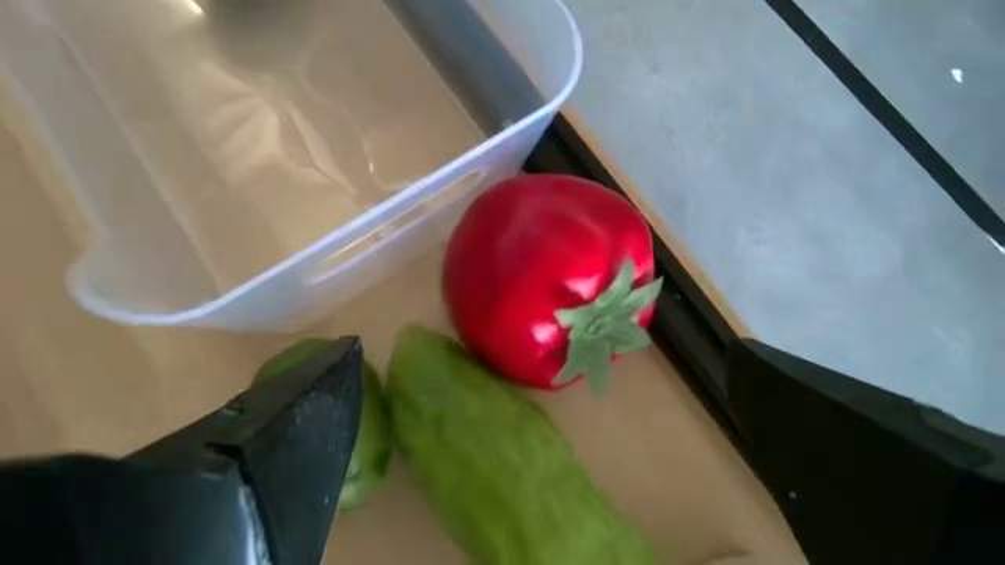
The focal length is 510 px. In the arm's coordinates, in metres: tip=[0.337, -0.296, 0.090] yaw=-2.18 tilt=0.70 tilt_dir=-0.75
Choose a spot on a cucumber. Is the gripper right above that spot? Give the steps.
Cucumber: pixel (522, 507)
Going straight down, the gripper lands at: (517, 396)
Error right in the image: about 0.001 m
Error up in the image: about -0.031 m
Image right, in the arm's axes = (cos(yaw), sin(yaw)) = (cos(-2.18), sin(-2.18)) = (-0.572, -0.820)
Image up, in the arm's axes = (-sin(yaw), cos(yaw)) = (0.820, -0.572)
Move = error right * image right + error up * image up = 0.001 * (-0.572, -0.820) + (-0.031) * (0.820, -0.572) = (-0.026, 0.017) m
New position = tip + move = (0.337, -0.296) + (-0.026, 0.017) = (0.311, -0.279) m
Length of the move = sqrt((-0.026)^2 + 0.017^2) = 0.031 m
Lined up (within 0.02 m)? 0.031 >= 0.02, so no
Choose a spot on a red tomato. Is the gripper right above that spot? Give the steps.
Red tomato: pixel (550, 284)
Going straight down, the gripper lands at: (517, 396)
Error right in the image: about 0.006 m
Error up in the image: about 0.028 m
Image right, in the arm's axes = (cos(yaw), sin(yaw)) = (cos(-2.18), sin(-2.18)) = (-0.572, -0.820)
Image up, in the arm's axes = (-sin(yaw), cos(yaw)) = (0.820, -0.572)
Move = error right * image right + error up * image up = 0.006 * (-0.572, -0.820) + 0.028 * (0.820, -0.572) = (0.020, -0.021) m
New position = tip + move = (0.337, -0.296) + (0.020, -0.021) = (0.357, -0.317) m
Length of the move = sqrt(0.020^2 + (-0.021)^2) = 0.029 m
Lined up (within 0.02 m)? 0.029 >= 0.02, so no
